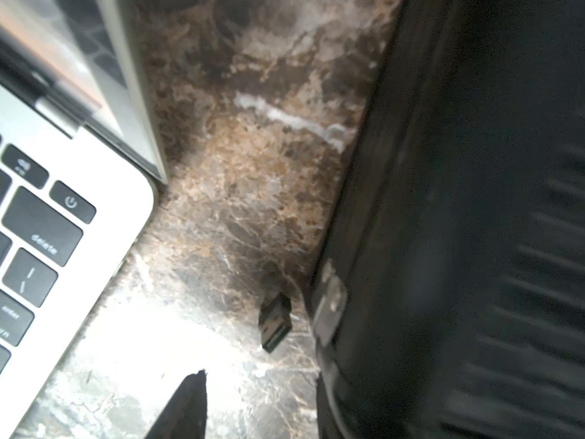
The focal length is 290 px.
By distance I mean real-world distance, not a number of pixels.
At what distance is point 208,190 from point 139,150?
0.03 meters

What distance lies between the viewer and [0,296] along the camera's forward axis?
0.316ft

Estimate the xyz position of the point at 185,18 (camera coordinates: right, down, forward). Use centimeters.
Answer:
(-3.6, -6.3, 9.5)

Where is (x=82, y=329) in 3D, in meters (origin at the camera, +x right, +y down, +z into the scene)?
(-0.086, 0.042, 0.110)

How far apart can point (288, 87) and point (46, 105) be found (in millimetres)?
82

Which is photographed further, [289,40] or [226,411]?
[226,411]

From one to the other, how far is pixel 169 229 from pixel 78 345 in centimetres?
6.1

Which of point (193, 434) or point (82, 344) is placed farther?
point (82, 344)

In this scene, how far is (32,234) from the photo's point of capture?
0.09 m

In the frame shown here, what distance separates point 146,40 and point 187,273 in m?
0.08

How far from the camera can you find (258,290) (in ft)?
0.37

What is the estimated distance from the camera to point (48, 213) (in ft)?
0.31

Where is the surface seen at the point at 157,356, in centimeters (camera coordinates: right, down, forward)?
(-5.6, 5.3, 11.5)

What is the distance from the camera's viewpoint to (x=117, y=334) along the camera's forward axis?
0.367 feet

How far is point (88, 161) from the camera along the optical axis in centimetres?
9.2

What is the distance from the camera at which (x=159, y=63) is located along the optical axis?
9.7 centimetres

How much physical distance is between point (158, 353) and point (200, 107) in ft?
0.30

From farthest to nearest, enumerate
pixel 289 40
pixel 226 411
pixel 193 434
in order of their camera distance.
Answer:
pixel 226 411 → pixel 289 40 → pixel 193 434

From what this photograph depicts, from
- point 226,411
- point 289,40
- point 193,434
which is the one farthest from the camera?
point 226,411

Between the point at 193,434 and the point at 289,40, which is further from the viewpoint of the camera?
the point at 289,40

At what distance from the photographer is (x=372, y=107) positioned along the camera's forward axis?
4.05 inches

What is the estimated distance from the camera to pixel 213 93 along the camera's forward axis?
10.0 centimetres

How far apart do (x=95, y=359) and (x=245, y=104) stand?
11.3cm
